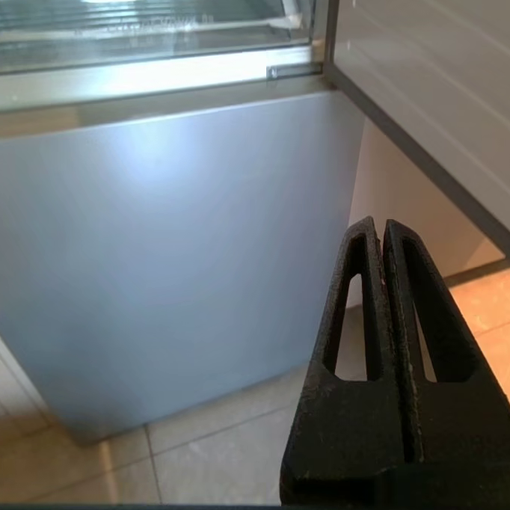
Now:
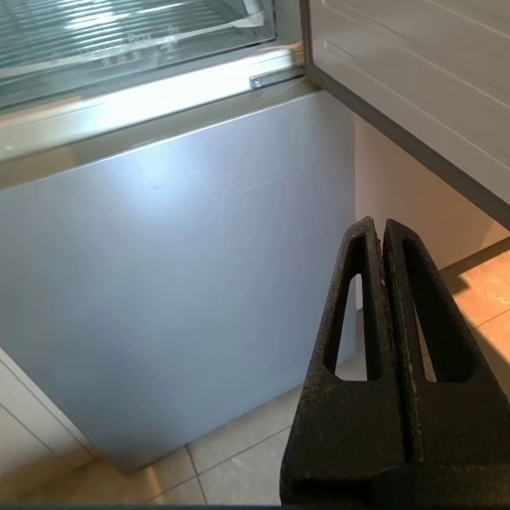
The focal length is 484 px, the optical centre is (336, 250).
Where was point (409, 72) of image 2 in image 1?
[429, 86]
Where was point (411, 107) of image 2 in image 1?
[425, 120]
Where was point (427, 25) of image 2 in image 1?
[454, 43]
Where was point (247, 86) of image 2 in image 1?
[263, 75]
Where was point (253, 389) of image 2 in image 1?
[221, 376]
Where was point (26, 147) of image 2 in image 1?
[32, 100]
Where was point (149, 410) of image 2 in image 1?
[113, 383]
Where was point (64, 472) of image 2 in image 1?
[16, 436]
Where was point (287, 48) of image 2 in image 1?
[308, 44]
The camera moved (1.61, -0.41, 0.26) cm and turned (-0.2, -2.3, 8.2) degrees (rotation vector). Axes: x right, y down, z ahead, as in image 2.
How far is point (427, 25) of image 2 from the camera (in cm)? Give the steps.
In image 1: (454, 43)
Lens distortion: small
With the camera's turn undone = (454, 43) rotated by (0.2, 2.3, -8.2) degrees = (444, 23)
Parallax in x = 444 - 427 = 17 px
Pixels from centre = 444 - 336 = 108 px
Depth = (focal length * move right - pixels from centre * move ahead) / parallax = (484 * 1.61 - 108 * 0.26) / 17 = (779.24 - 28.08) / 17 = 751.16 / 17 = 44.2 cm
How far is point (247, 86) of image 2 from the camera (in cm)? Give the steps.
In image 1: (263, 75)
Lens distortion: small
With the camera's turn undone = (263, 75) rotated by (0.2, 2.3, -8.2) degrees = (258, 85)
Parallax in x = 258 - 247 = 11 px
Pixels from centre = 258 - 336 = -78 px
Depth = (focal length * move right - pixels from centre * move ahead) / parallax = (484 * 1.61 - (-78) * 0.26) / 11 = (779.24 - (-20.28)) / 11 = 799.52 / 11 = 72.7 cm
